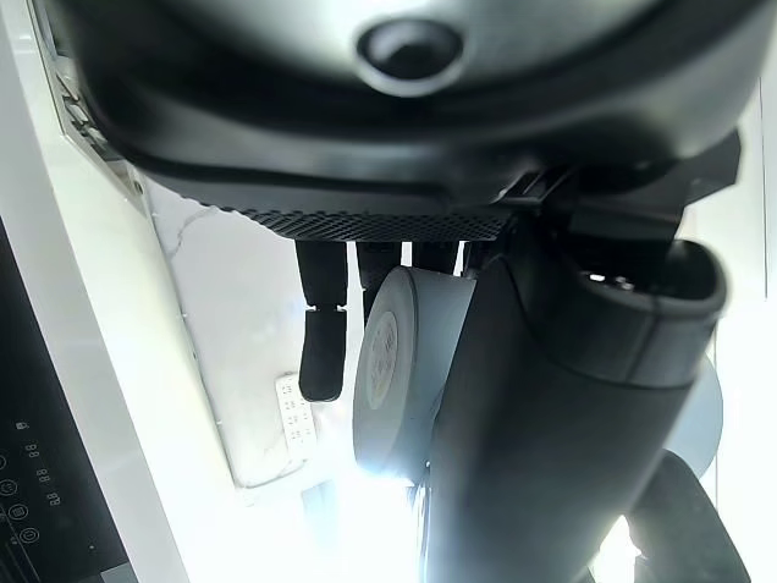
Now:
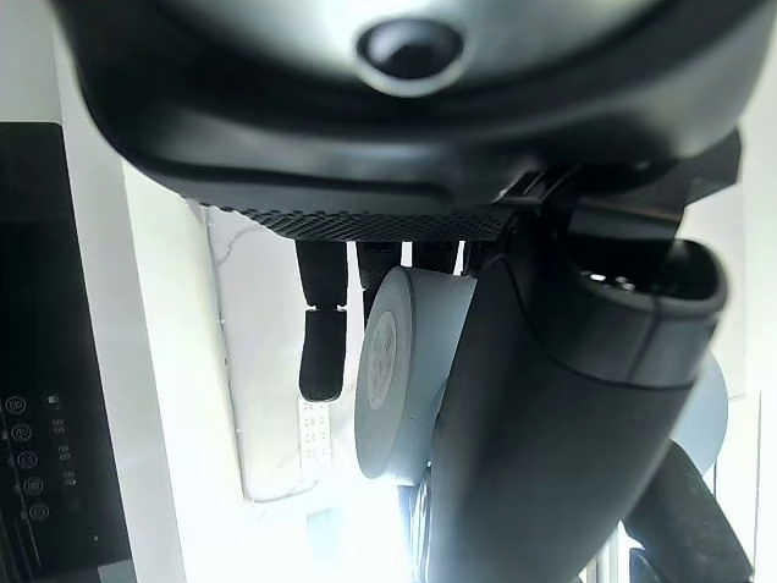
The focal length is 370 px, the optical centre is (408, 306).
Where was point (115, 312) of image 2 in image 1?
[66, 324]
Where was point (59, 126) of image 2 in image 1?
out of view
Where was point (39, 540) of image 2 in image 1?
[32, 558]
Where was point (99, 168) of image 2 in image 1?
[22, 173]
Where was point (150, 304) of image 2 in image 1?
[103, 312]
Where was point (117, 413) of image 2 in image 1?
[88, 425]
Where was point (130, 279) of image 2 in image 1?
[76, 288]
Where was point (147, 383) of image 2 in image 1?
[114, 391]
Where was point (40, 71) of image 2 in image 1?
out of view
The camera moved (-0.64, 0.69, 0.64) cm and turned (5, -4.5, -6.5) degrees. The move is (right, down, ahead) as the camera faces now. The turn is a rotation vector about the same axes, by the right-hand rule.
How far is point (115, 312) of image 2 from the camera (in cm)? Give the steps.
Match in image 1: (66, 324)
Lens distortion: small
Corrected for the turn = (66, 324) rotated by (-5, 4.5, 6.5) degrees = (114, 319)
Shift in y = 319 − 312 = 7 px, too small to triangulate
Estimated depth ≈ 32.4 cm
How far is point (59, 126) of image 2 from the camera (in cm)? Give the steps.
Match in image 1: out of view, so can't triangulate
Estimated depth ≈ 31.6 cm
